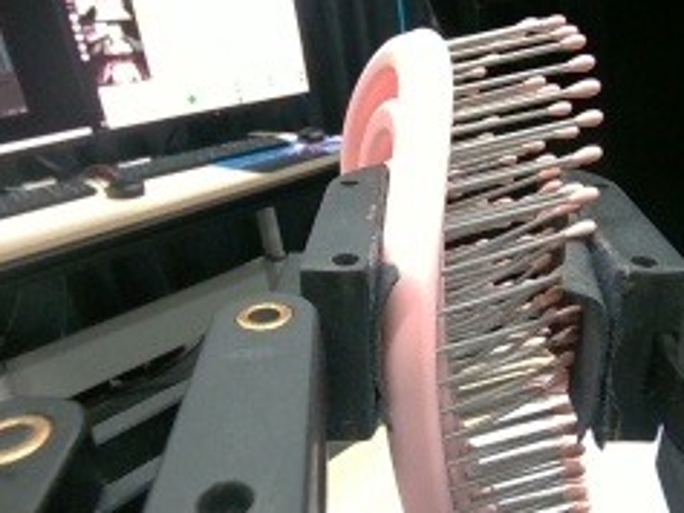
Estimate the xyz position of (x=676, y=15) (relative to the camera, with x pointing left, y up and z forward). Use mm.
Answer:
(-618, 447, 1075)

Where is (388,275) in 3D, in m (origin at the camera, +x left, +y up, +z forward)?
(-0.007, -0.003, 0.090)

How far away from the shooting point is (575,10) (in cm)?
124.7

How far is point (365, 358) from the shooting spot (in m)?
0.086

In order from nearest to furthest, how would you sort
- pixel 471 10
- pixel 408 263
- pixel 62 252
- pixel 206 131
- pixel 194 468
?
1. pixel 194 468
2. pixel 408 263
3. pixel 62 252
4. pixel 471 10
5. pixel 206 131

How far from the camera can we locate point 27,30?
143.7 centimetres

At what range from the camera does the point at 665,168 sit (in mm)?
1186

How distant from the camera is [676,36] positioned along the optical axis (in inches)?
42.74

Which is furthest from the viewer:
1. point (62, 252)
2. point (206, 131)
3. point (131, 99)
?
point (206, 131)

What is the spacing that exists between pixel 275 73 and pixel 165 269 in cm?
68.2

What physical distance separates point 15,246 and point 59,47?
0.608 metres

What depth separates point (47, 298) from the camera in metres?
1.816

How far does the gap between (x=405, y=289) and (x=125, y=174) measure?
1.486 m

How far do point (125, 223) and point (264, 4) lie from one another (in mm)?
886

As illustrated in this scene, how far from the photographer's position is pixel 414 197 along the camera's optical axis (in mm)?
94

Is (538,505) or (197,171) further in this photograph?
(197,171)

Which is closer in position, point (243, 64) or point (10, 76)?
point (10, 76)

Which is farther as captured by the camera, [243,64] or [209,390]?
[243,64]

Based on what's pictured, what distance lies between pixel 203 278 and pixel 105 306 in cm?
28.3

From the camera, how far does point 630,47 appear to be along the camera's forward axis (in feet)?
3.842

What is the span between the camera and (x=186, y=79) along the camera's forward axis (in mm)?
1655

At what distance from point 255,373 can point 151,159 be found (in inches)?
64.60

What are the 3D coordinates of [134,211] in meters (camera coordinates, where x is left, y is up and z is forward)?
(0.372, 0.082, 1.200)
